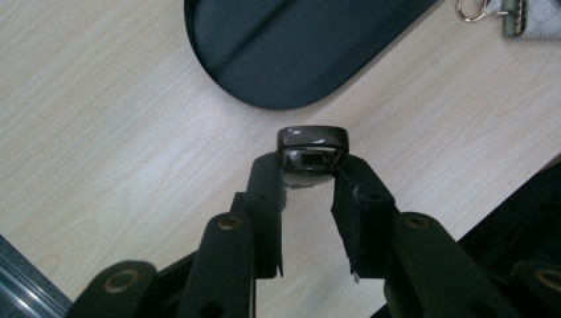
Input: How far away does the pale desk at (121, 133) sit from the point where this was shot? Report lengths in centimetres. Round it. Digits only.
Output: 26
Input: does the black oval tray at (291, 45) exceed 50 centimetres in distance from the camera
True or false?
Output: false
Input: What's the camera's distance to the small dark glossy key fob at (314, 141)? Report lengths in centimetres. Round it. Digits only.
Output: 10
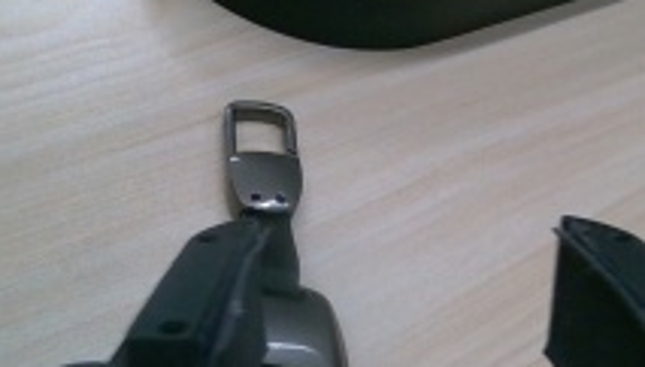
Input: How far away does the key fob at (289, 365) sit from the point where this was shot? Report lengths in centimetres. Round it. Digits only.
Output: 14
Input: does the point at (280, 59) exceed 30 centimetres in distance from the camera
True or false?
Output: false
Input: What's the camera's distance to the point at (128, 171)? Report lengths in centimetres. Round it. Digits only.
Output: 18
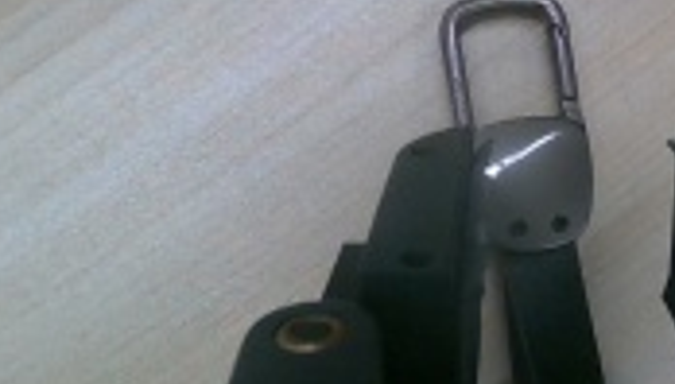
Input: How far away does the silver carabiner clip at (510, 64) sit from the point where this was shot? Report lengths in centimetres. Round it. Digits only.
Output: 14
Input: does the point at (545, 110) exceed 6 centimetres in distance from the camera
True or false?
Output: true
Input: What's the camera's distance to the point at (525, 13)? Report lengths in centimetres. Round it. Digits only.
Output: 14
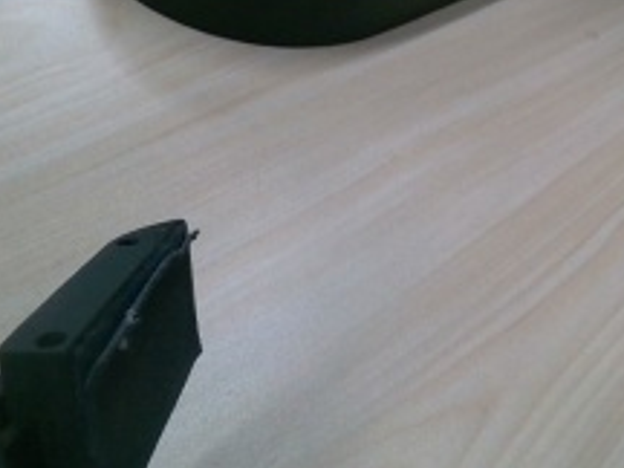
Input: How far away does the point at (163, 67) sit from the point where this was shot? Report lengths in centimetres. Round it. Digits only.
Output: 21
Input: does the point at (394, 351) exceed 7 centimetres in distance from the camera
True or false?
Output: true
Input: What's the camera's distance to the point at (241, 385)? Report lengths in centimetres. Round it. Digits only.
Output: 16
